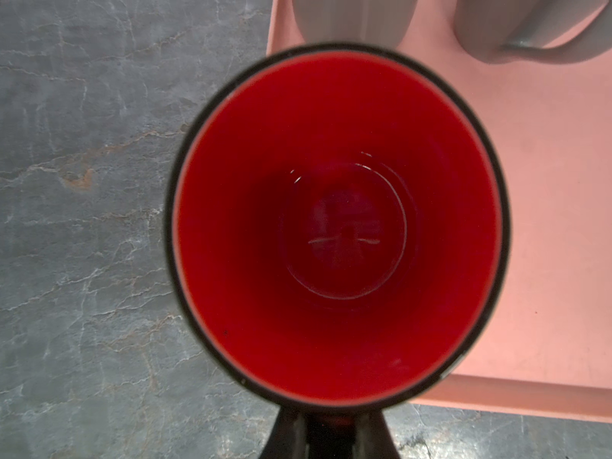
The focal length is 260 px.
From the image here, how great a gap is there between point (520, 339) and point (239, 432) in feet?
0.556

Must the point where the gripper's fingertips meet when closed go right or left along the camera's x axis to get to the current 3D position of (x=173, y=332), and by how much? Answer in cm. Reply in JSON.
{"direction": "left", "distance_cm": 8.6}

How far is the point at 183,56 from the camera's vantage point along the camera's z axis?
177mm

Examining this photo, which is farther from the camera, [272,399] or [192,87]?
[192,87]

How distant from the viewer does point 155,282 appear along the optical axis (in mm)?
164

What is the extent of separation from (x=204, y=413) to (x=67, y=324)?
94 millimetres

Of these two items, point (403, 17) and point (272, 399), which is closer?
point (272, 399)

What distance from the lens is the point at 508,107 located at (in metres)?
0.150

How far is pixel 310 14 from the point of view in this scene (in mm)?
142

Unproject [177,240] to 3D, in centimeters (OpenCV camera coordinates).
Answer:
(-3.3, 0.3, 7.2)

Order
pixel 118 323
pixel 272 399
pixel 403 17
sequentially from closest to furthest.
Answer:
pixel 272 399, pixel 403 17, pixel 118 323

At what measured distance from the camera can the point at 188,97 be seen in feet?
0.571

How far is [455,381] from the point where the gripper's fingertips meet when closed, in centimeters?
9.5

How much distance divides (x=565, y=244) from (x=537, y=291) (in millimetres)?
32

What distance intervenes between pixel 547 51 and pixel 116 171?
0.786 feet

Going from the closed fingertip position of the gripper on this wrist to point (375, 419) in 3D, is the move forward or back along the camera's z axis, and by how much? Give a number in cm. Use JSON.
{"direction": "back", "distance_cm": 3.0}

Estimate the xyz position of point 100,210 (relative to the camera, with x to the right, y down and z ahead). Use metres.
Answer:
(-0.125, -0.011, 0.171)

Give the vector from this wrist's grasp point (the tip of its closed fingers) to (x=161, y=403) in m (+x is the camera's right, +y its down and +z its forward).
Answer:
(-0.090, 0.043, 0.062)

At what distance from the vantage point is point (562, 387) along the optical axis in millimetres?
133

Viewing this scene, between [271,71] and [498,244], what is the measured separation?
7.4 cm

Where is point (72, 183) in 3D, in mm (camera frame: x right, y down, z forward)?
(-144, -27, 175)

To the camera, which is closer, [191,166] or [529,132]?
[191,166]

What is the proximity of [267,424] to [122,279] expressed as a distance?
4.58 inches

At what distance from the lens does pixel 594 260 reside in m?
0.137

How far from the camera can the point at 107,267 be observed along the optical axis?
0.548 feet

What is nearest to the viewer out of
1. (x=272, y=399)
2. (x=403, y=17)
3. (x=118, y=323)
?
(x=272, y=399)

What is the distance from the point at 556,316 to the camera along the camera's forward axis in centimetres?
13.7
